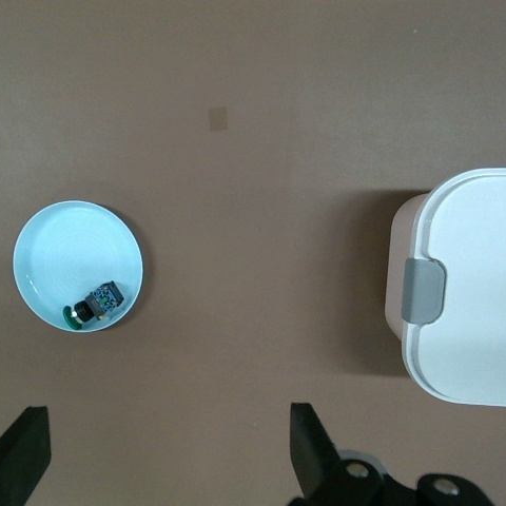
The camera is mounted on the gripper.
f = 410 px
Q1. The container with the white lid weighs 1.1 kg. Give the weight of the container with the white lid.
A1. 1.1 kg

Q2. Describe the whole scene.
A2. A pale blue round plate on the left of a plain brownish surface holds a small dark object with a green end. On the right, partly cut off by the edge of the photo, is a container with a white lid and a grey clip. Black gripper parts show along the bottom edge.

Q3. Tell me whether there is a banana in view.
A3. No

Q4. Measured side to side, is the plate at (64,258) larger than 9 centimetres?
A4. yes

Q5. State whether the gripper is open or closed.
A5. Open

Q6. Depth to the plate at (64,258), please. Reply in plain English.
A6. Along the camera's viewing axis, the plate at (64,258) is 58.6 centimetres out.

